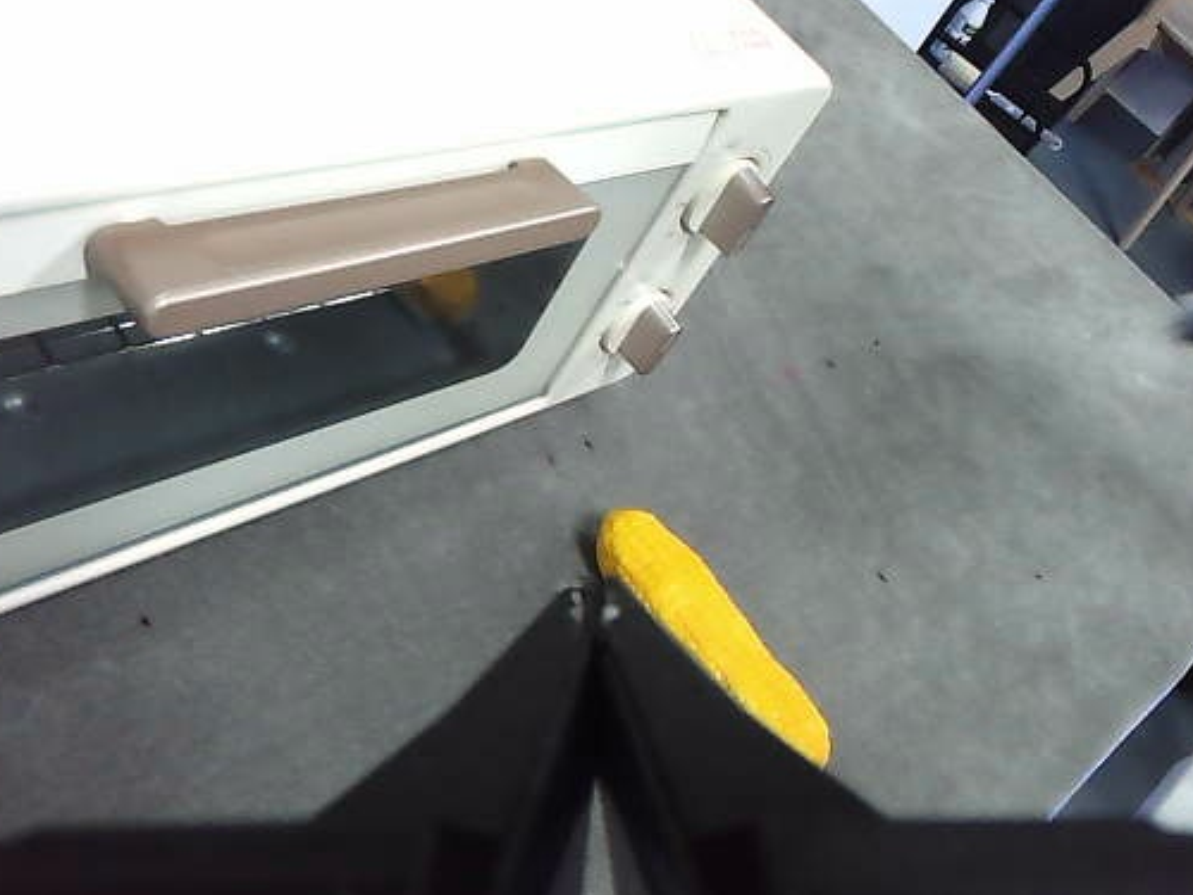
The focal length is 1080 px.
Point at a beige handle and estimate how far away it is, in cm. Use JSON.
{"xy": [184, 275], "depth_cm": 23.1}
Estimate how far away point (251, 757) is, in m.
0.367
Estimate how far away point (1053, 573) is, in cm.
60.9
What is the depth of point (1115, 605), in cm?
61.6
